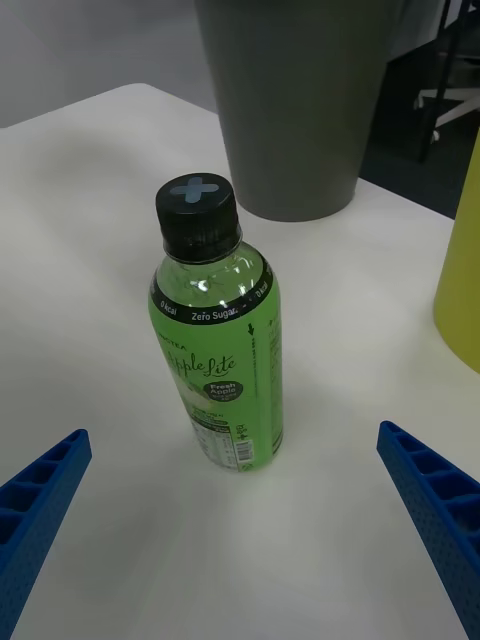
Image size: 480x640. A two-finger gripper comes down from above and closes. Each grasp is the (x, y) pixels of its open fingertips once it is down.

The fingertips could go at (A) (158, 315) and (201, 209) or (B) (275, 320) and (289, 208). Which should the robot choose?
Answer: A

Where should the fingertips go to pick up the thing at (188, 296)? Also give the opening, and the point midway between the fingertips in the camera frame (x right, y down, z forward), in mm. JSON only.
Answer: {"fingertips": [[107, 271], [305, 262]], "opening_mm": 82, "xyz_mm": [-13, -23, 163]}

